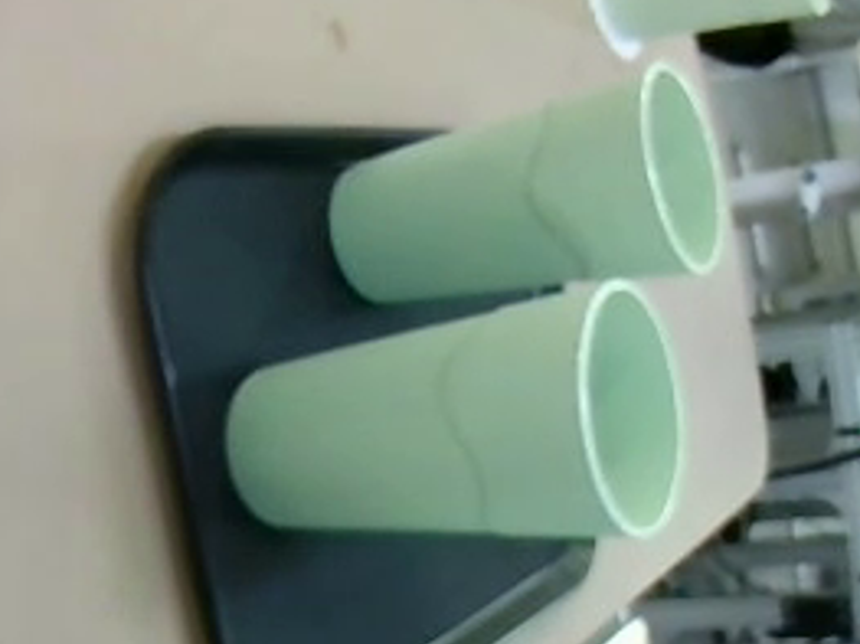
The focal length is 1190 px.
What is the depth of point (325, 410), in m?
0.43
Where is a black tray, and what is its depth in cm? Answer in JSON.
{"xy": [335, 629], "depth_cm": 51.3}
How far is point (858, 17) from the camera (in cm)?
223.3
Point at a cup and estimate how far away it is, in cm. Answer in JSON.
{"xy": [524, 416], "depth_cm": 36.8}
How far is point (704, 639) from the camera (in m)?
2.83
